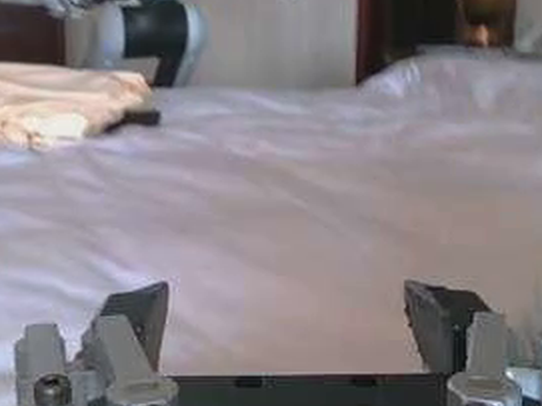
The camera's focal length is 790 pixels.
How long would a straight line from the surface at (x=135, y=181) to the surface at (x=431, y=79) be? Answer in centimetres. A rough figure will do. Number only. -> 105
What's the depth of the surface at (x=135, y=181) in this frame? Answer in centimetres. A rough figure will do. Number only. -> 97
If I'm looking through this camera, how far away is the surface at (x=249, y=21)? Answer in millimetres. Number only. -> 3815
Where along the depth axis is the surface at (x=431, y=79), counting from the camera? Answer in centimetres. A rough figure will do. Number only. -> 183
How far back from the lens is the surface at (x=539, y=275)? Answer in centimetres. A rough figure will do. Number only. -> 74
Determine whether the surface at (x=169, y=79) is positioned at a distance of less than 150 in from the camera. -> Yes
